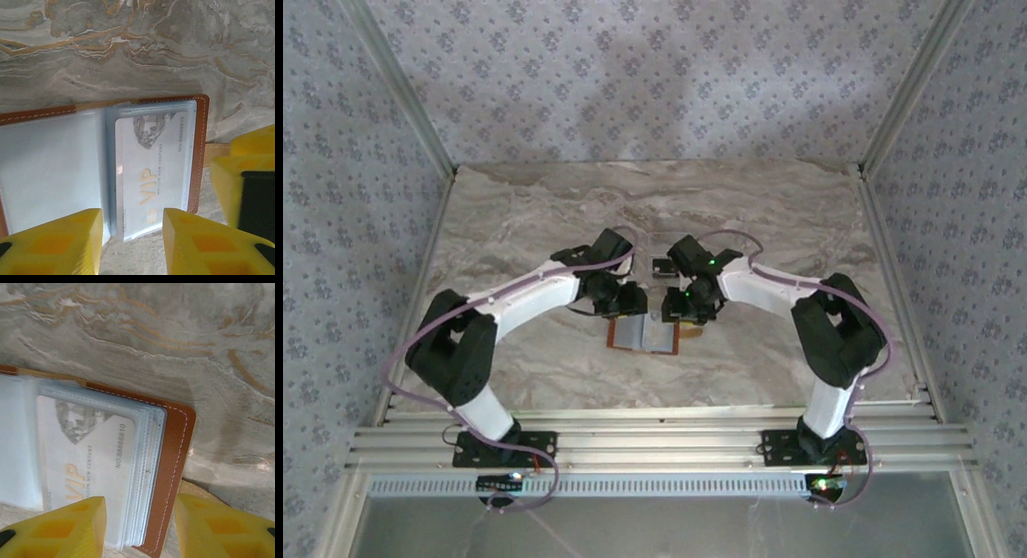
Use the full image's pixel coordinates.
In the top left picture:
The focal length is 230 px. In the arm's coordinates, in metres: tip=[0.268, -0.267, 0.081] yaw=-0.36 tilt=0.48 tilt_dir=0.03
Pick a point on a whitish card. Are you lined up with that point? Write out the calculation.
Whitish card: at (153, 169)
Going straight down, the gripper lands at: (93, 170)
Offset right in the picture: about 0.041 m
Offset up in the picture: about -0.008 m
Picture right, in the arm's axes = (cos(yaw), sin(yaw)) = (cos(-0.36), sin(-0.36)) = (0.936, -0.352)
Picture up, in the arm's axes = (-sin(yaw), cos(yaw)) = (0.352, 0.936)
Move = offset right * picture right + offset up * picture up = 0.041 * (0.936, -0.352) + (-0.008) * (0.352, 0.936) = (0.036, -0.022) m
Target = tip + move = (0.268, -0.267) + (0.036, -0.022) = (0.304, -0.289) m
Distance to move = sqrt(0.036^2 + (-0.022)^2) = 0.042 m
Lined up (within 0.02 m)? 0.042 >= 0.02, so no
